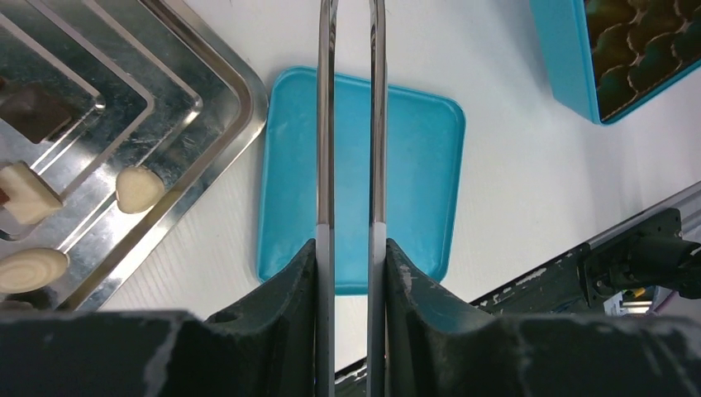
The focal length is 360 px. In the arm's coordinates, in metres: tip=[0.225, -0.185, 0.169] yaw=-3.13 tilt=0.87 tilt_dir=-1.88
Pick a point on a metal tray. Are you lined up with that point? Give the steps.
Metal tray: at (161, 93)
Going straight down, the gripper lands at: (286, 210)
Gap right in the picture ≈ -0.088 m
Gap up in the picture ≈ 0.088 m
Picture right, in the arm's axes = (cos(yaw), sin(yaw)) = (cos(-3.13), sin(-3.13)) = (-1.000, -0.012)
Picture up, in the arm's axes = (-sin(yaw), cos(yaw)) = (0.012, -1.000)
Move = gap right * picture right + gap up * picture up = -0.088 * (-1.000, -0.012) + 0.088 * (0.012, -1.000) = (0.089, -0.087) m
Target = tip + move = (0.225, -0.185) + (0.089, -0.087) = (0.314, -0.272) m
Length of the move = sqrt(0.089^2 + (-0.087)^2) = 0.124 m
Lined up (within 0.02 m)? 0.124 >= 0.02, so no
